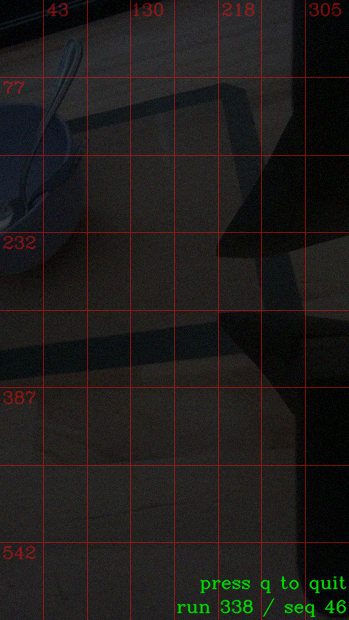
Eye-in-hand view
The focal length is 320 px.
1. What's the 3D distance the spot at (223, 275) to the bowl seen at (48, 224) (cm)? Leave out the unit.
13.0
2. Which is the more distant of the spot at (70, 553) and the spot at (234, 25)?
spot at (234, 25)
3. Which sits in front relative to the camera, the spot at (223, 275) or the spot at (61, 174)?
spot at (61, 174)
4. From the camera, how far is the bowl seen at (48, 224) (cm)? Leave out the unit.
21.7
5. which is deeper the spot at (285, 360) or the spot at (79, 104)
spot at (79, 104)
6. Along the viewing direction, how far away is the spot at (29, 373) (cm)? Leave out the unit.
23.9
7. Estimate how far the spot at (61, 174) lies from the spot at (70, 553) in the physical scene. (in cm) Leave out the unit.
23.5
